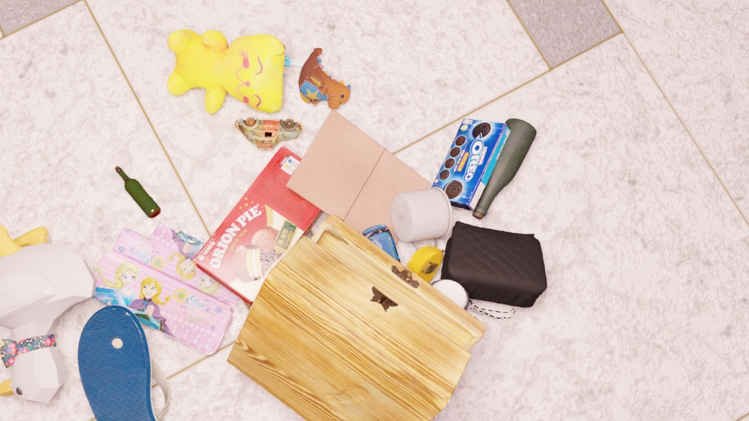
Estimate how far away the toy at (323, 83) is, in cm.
105.8
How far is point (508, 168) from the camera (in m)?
1.01
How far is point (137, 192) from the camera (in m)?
1.02
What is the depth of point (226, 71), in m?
0.99
